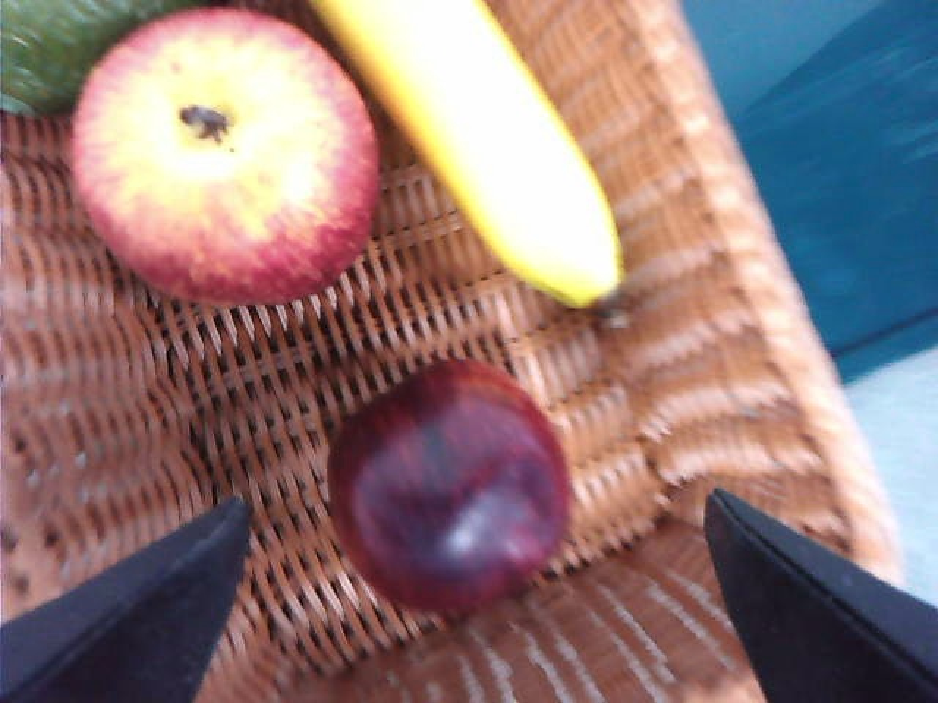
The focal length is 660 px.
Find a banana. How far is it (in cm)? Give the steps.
Location: (469, 139)
Edge pixels: (431, 170), (541, 88)
Span in pixels = sqrt((541 - 431)**2 + (170 - 88)**2) = 137 px
Actual span ~ 3.8 cm
Distance from the camera = focal length * actual span / span in pixels = 660 * 3.8 / 137 = 18.3 cm
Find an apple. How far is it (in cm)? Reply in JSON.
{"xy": [223, 151], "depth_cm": 14.2}
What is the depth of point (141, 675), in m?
0.09
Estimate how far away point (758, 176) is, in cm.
23.4
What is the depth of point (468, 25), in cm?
17.9
